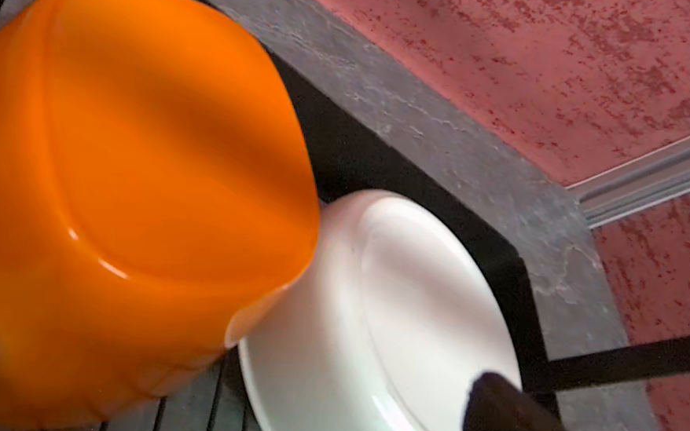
**Question:** The surface at (18, 46) is how far from the camera?
A. 5.2 centimeters B. 9.9 centimeters C. 19.1 centimeters
**Answer:** B.

**Question:** closer to camera: the surface at (524, 169) or the surface at (82, 373)?
A. the surface at (524, 169) B. the surface at (82, 373)
**Answer:** B.

**Question:** depth check: the surface at (9, 357) beyond the surface at (559, 286)?
A. Yes B. No
**Answer:** B.

**Question:** how far the surface at (524, 169) from the surface at (108, 337)
A. 31.1 centimeters B. 50.3 centimeters C. 81.3 centimeters D. 19.2 centimeters
**Answer:** B.

**Question:** Who's closer to the camera, the surface at (441, 38) or the surface at (108, 337)?
A. the surface at (441, 38) B. the surface at (108, 337)
**Answer:** B.

**Question:** What's the length of the vector from the surface at (18, 46) to the surface at (441, 38)?
A. 24.3 centimeters B. 43.6 centimeters C. 78.2 centimeters
**Answer:** B.

